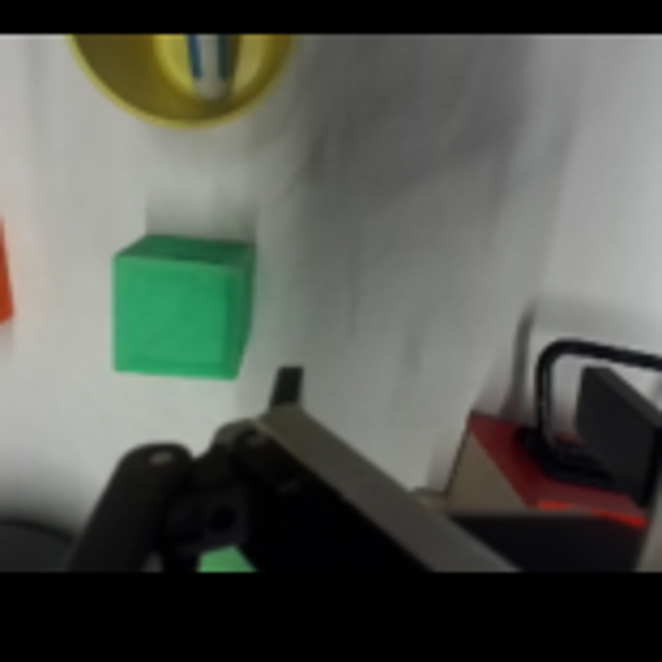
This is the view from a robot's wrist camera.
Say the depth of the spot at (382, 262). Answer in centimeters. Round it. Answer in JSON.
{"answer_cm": 29}
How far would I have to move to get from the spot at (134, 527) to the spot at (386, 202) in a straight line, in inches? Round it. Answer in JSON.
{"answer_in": 9}
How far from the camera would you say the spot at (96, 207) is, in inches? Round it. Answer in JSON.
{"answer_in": 10}
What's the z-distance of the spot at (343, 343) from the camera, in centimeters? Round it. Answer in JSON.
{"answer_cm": 30}
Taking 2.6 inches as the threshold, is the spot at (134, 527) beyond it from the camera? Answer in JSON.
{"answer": true}
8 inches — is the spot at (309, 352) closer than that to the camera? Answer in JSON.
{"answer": false}
